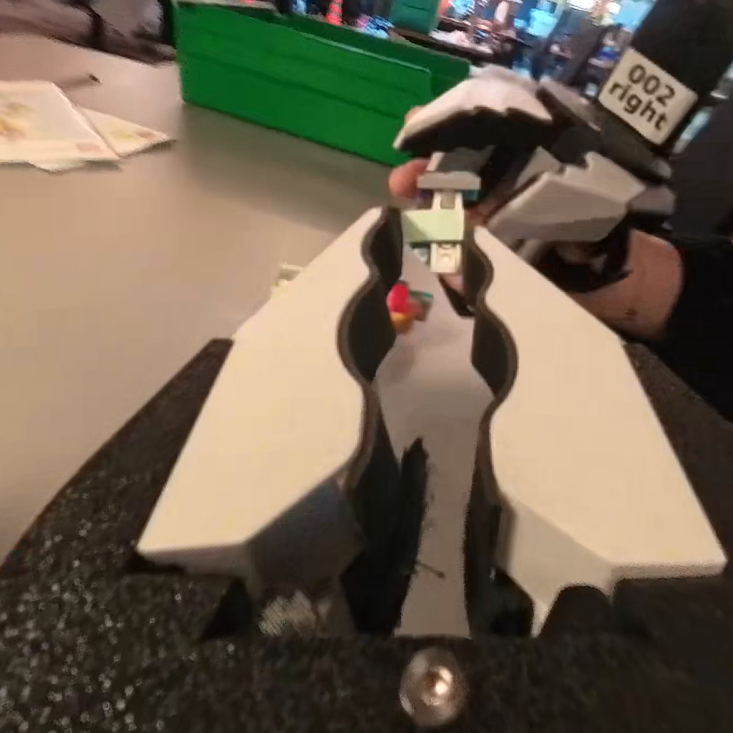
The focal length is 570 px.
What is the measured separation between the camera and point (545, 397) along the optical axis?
3.27 inches

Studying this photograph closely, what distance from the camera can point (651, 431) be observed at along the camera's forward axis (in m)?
0.077

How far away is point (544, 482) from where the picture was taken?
7.2 cm

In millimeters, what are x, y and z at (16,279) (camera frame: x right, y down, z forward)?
(-164, -46, 293)

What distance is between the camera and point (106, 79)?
628mm

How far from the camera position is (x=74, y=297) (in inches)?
11.35

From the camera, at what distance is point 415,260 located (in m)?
0.393

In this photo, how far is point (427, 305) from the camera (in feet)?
1.005

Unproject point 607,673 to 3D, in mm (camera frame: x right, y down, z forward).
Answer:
(22, 26, 53)

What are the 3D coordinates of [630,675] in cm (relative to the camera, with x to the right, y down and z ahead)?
(2.4, 2.6, 5.3)

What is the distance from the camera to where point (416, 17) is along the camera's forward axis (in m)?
3.661

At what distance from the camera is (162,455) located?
0.266 ft
